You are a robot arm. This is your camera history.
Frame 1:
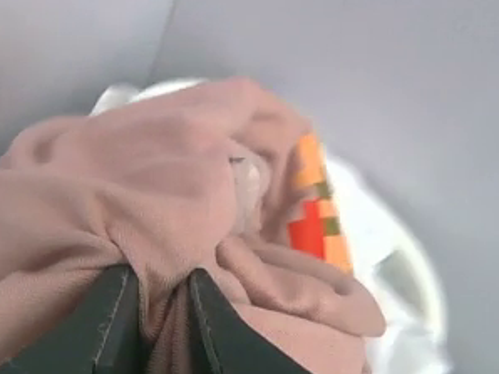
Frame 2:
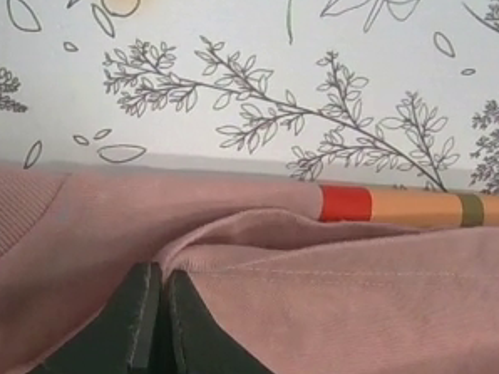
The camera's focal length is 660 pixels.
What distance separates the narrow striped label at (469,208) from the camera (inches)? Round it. 8 in
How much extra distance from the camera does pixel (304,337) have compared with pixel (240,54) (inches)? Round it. 1 in
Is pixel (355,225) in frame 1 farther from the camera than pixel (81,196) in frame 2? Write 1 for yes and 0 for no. 1
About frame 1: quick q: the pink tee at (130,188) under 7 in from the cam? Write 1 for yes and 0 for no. 1
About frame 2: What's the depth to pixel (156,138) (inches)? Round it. 6 in
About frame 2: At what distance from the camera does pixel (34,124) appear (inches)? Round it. 6 in
